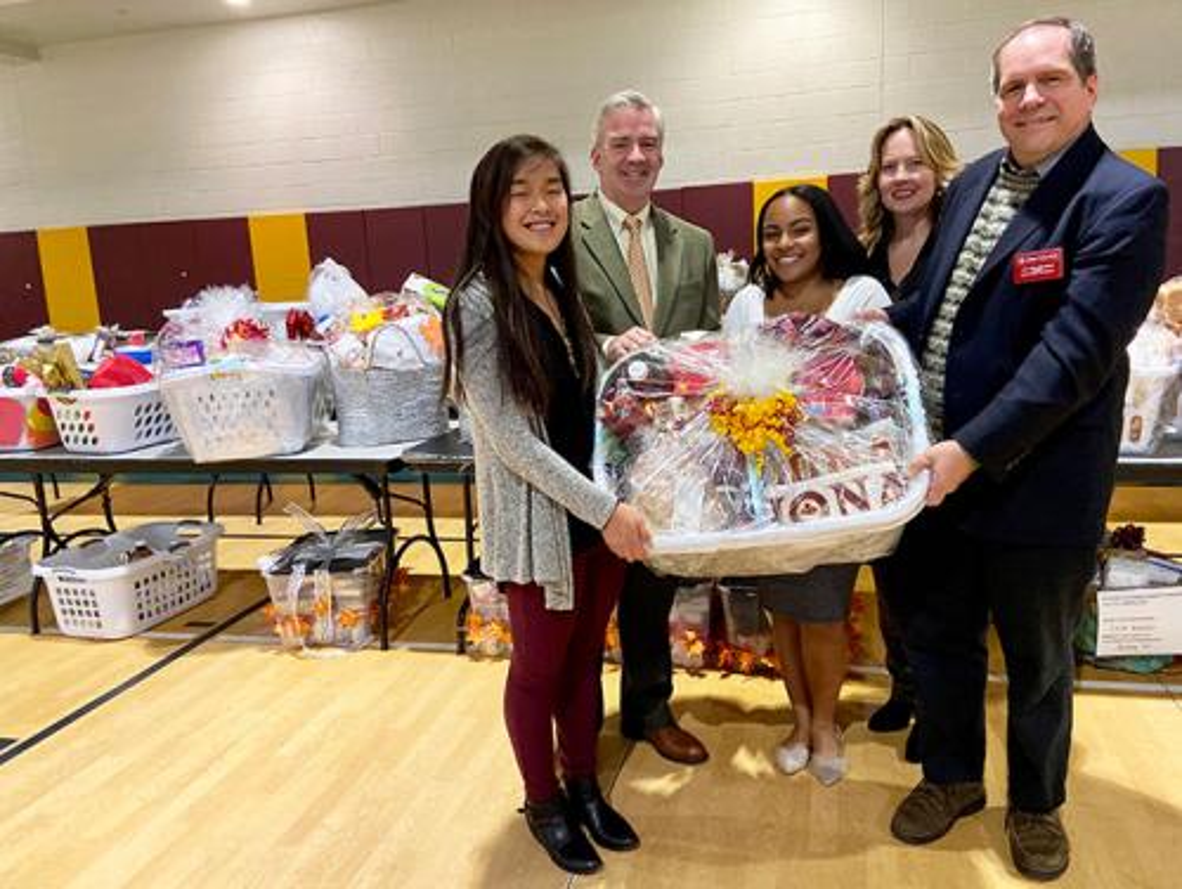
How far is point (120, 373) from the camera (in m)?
3.322
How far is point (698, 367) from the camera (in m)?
1.833
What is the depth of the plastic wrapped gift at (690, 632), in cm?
290.6
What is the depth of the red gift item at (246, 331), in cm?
312.5
